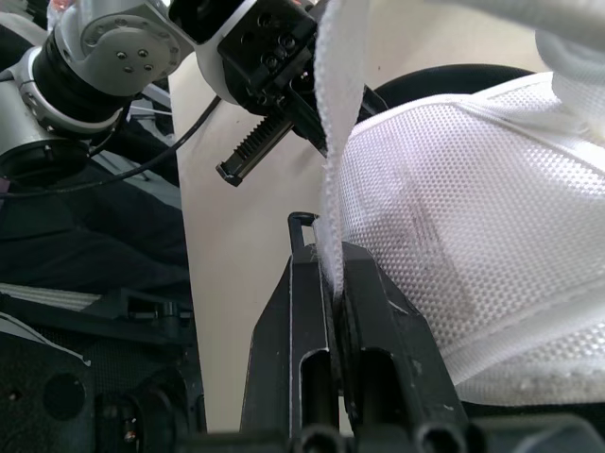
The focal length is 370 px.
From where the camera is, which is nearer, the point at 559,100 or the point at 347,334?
the point at 347,334

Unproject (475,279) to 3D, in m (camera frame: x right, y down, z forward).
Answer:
(0.037, 0.011, 0.079)

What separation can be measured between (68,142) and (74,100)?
0.05 meters

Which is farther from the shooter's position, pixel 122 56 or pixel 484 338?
pixel 122 56

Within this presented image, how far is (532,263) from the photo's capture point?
0.07m

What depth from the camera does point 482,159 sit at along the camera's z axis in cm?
9.4

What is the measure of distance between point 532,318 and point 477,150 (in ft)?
0.15

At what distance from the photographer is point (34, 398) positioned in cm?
23.1

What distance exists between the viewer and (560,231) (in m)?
0.07

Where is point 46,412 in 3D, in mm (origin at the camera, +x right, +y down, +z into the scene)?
(-163, 118, 233)

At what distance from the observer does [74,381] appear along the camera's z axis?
0.26 metres

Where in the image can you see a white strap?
(339, 113)

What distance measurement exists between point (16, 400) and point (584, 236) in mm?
293

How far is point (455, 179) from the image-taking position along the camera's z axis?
3.75 inches

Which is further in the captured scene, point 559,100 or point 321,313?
point 559,100

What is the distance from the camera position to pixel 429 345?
61mm

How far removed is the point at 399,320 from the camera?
63 millimetres
